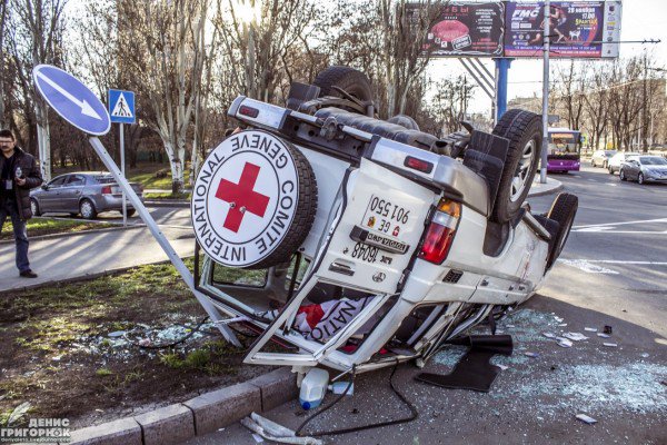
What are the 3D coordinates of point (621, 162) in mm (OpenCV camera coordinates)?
(17082, -3522, 32375)

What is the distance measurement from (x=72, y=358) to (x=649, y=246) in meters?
9.34

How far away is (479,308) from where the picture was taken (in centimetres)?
429

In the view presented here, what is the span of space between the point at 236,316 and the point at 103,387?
95 cm

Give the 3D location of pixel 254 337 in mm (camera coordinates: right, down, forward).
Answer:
(-636, 921, 4375)

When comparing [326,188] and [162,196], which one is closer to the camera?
[326,188]

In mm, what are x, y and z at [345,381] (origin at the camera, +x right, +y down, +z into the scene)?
(81, 1093, 3771)

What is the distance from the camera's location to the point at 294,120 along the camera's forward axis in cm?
343

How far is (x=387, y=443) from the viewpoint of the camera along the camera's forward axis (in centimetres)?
305

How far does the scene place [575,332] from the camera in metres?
5.04

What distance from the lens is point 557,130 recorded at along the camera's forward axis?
35.6 meters

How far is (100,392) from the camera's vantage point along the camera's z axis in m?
3.47

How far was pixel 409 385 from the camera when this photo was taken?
12.5 ft

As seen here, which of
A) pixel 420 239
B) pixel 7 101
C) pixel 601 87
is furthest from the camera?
pixel 601 87

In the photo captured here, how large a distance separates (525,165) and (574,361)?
163 centimetres

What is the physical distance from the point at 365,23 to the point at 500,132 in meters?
25.7

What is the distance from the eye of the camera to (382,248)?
3018 mm

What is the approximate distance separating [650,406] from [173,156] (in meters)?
20.5

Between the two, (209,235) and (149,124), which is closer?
(209,235)

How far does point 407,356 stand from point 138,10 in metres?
19.2

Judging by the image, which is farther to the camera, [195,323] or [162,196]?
[162,196]

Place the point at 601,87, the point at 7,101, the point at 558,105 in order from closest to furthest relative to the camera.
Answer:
the point at 7,101 < the point at 601,87 < the point at 558,105

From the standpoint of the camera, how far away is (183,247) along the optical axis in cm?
912
